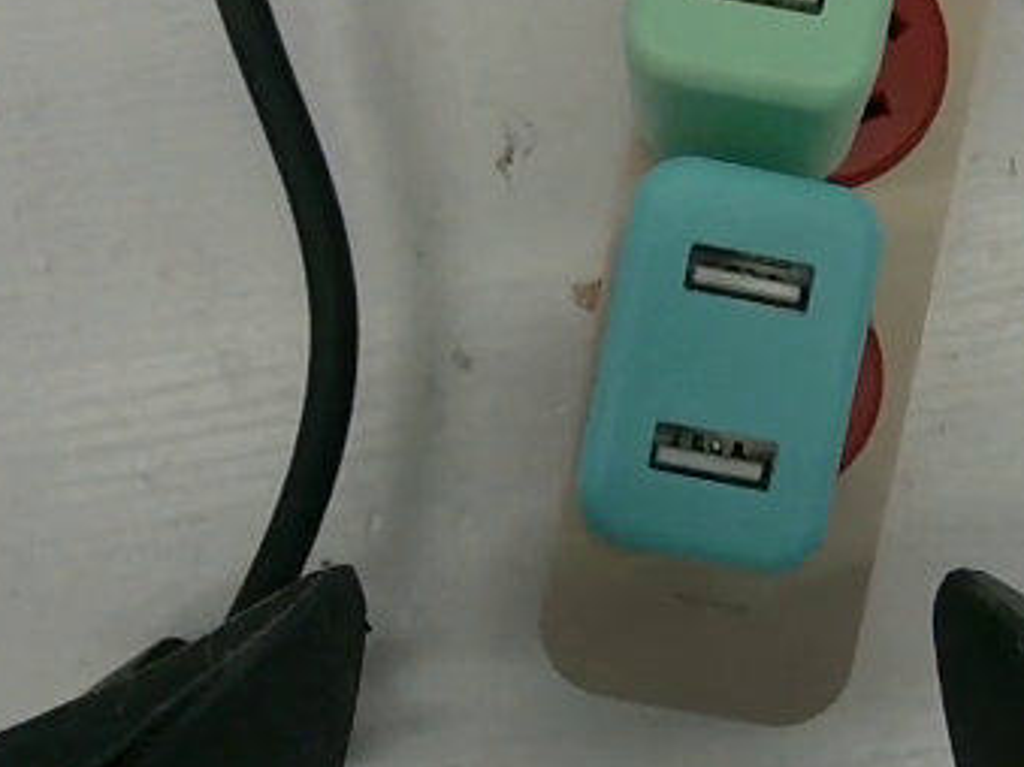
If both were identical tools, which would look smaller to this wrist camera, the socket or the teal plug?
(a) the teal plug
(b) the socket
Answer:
b
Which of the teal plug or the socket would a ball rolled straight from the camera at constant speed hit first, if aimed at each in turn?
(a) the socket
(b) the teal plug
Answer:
b
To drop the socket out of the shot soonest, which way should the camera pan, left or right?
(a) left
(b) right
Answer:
a
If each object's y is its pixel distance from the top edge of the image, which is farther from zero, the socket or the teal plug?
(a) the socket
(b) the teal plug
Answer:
a
